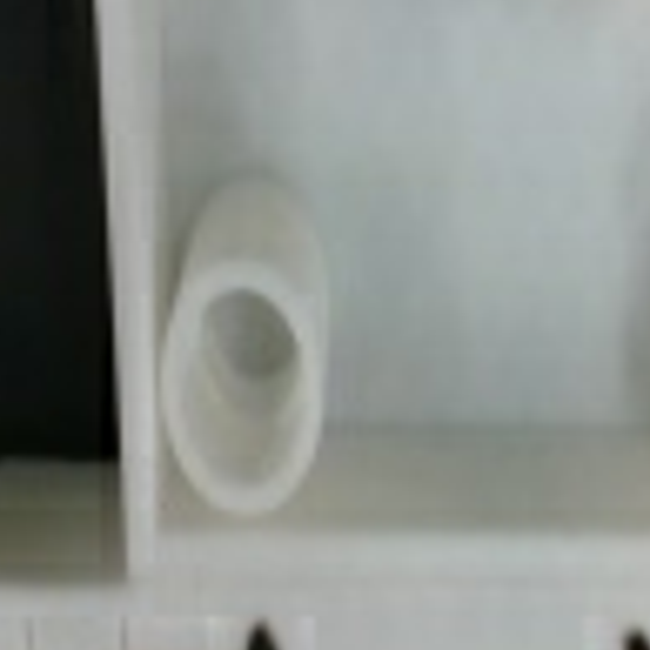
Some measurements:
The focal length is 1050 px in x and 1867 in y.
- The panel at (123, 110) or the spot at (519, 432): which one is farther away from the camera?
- the spot at (519, 432)
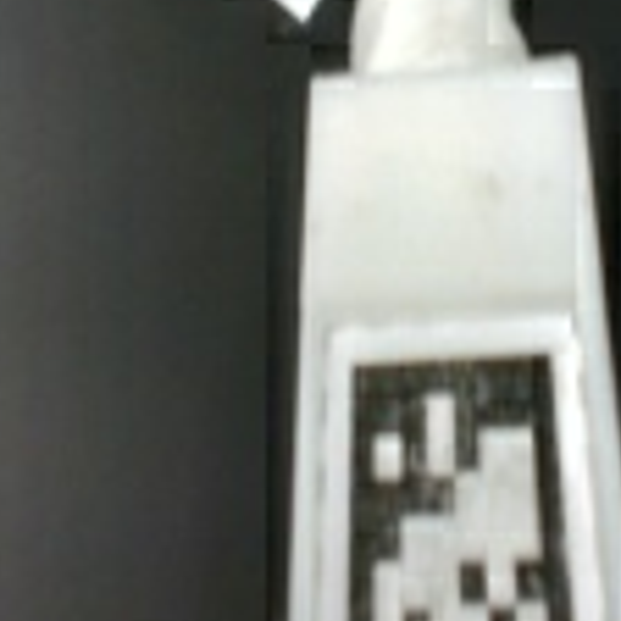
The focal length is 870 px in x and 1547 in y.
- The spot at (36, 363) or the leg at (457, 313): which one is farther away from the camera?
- the spot at (36, 363)
